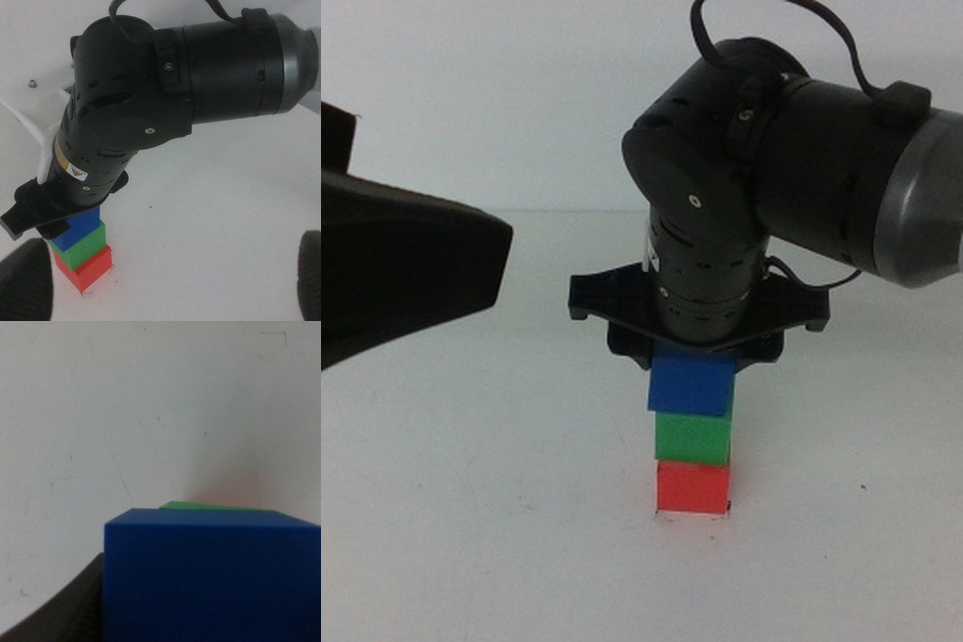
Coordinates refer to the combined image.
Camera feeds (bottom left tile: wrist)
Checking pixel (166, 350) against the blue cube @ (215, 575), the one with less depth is the blue cube @ (215, 575).
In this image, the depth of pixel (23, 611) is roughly 23.4 cm.
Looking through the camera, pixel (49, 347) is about 24.7 cm away.
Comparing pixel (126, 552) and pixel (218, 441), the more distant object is pixel (218, 441).
